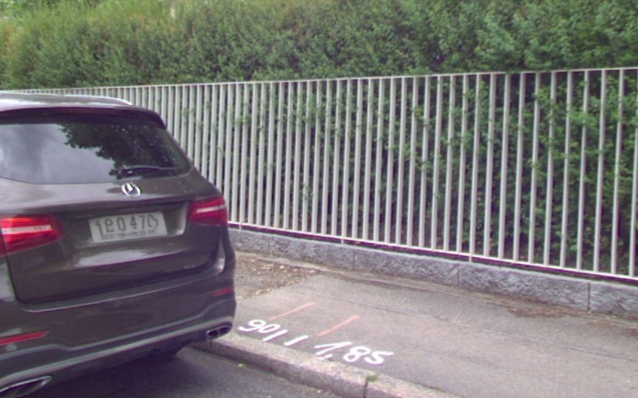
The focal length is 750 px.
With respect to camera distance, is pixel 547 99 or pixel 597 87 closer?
pixel 597 87

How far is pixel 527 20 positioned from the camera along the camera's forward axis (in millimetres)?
5629

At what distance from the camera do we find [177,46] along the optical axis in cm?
814

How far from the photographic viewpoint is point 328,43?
22.8ft

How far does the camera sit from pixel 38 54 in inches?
385

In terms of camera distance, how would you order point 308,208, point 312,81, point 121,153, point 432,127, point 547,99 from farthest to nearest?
point 308,208
point 312,81
point 432,127
point 547,99
point 121,153

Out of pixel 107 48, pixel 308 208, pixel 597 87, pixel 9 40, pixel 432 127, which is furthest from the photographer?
pixel 9 40

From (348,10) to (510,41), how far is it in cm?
187

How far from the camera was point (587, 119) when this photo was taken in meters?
5.31

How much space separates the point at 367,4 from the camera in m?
6.71

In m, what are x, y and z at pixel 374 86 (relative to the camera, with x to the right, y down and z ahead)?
(0.50, -0.98, 6.67)

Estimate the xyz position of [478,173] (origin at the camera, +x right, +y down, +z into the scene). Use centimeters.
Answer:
(129, -21, 615)

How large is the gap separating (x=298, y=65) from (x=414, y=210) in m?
1.89

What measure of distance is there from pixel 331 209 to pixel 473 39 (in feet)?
6.76

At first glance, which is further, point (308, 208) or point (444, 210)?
point (308, 208)

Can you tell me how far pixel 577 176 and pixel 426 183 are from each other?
1.41 meters

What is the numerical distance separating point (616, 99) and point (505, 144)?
1081 millimetres

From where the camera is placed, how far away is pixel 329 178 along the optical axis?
7152mm

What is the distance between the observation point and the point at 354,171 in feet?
22.4

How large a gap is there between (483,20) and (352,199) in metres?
2.24

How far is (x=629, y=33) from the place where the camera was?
5.12 m

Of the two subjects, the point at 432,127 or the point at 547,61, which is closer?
the point at 547,61

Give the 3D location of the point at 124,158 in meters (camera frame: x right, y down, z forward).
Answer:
(-1.23, -0.25, 4.71)
